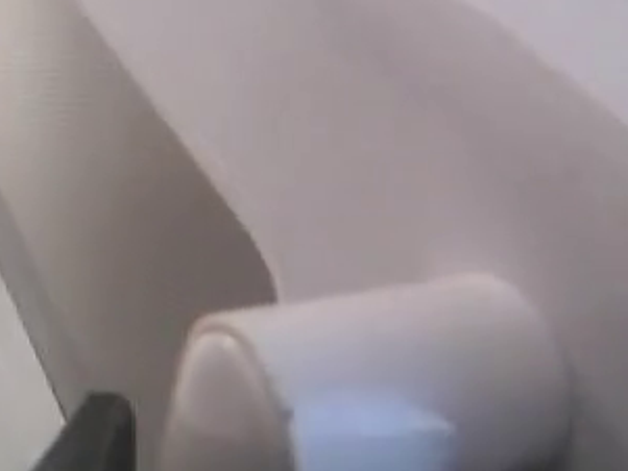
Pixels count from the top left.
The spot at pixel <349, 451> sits 85 millimetres from the camera.
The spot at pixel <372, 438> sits 87 millimetres from the camera.
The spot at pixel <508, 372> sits 96 millimetres from the camera.
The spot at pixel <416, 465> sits 89 millimetres from the camera.
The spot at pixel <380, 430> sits 87 millimetres from the camera.
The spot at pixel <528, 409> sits 96 millimetres from the camera.
